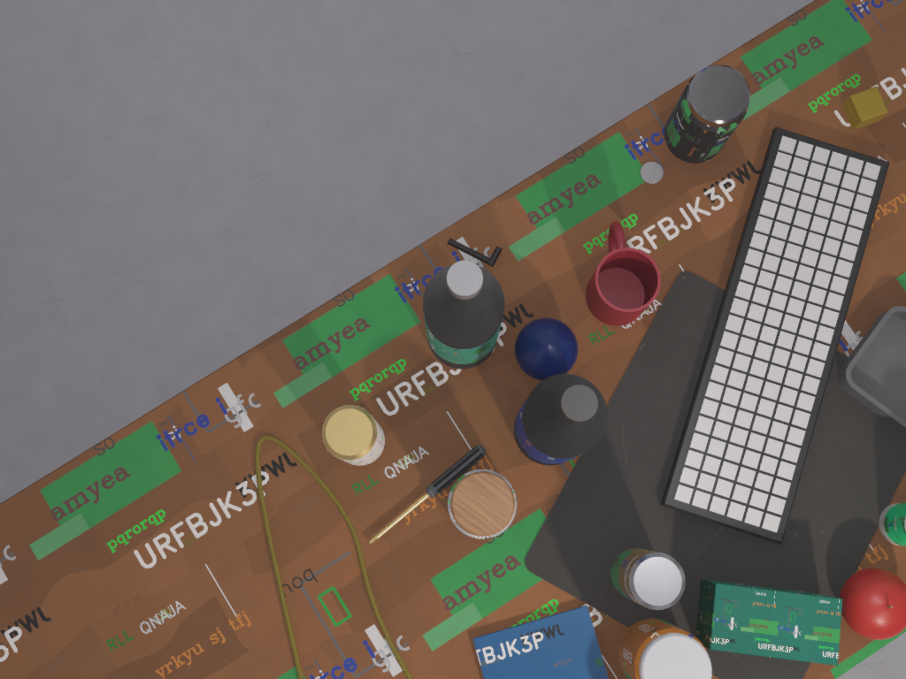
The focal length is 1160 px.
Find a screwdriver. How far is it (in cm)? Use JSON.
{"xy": [438, 485], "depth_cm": 121.3}
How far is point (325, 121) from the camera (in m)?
1.923
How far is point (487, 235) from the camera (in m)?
1.267
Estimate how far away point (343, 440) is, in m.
1.100
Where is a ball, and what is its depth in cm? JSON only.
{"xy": [546, 348], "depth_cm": 118.1}
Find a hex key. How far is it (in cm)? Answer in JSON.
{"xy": [476, 254], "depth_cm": 125.8}
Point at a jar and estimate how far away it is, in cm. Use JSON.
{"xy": [707, 113], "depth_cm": 115.0}
